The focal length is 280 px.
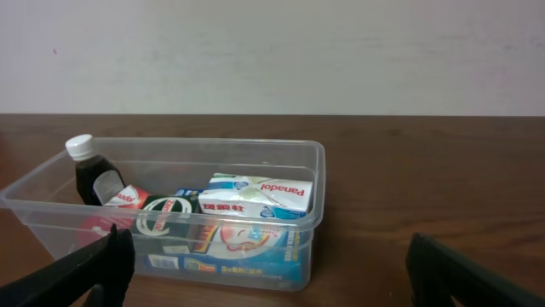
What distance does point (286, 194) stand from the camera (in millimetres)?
291

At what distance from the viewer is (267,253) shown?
0.807ft

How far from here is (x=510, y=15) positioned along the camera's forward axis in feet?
1.48

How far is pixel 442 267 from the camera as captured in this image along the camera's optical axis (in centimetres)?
7.7

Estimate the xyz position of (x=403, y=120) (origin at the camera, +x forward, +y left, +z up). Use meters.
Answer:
(0.552, -0.267, 0.064)

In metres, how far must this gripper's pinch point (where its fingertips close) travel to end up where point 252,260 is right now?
0.17

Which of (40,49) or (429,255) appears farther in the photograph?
(40,49)

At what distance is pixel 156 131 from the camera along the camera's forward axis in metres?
0.60

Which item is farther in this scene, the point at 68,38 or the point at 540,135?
the point at 68,38

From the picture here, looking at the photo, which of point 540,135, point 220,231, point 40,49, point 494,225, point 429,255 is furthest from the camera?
point 40,49

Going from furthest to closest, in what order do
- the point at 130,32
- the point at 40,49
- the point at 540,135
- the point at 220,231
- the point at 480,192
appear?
the point at 40,49
the point at 130,32
the point at 540,135
the point at 480,192
the point at 220,231

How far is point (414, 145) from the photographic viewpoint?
47.0 cm

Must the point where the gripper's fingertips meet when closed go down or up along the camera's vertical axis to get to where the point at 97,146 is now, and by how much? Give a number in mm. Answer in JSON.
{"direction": "up", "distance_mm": 43}

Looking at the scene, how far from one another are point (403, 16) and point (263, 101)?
0.31 m

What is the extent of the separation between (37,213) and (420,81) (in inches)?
24.05

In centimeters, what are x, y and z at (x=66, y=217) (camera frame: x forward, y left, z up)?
(26.5, 19.7, -6.3)

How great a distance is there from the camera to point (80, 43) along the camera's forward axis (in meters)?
0.65

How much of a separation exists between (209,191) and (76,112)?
0.67 m

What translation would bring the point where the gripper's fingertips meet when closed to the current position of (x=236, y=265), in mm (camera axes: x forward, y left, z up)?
(165, 32, -72)

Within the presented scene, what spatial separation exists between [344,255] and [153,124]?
52.5 centimetres

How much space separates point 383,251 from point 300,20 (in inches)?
16.75

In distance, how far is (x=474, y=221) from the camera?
0.32 metres

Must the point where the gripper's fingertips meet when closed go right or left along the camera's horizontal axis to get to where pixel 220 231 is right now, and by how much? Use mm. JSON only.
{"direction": "left", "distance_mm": 43}

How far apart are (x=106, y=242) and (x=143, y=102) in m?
0.68

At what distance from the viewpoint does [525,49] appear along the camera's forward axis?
0.47 meters

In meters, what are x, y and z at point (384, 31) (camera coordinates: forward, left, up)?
(0.500, -0.208, 0.219)
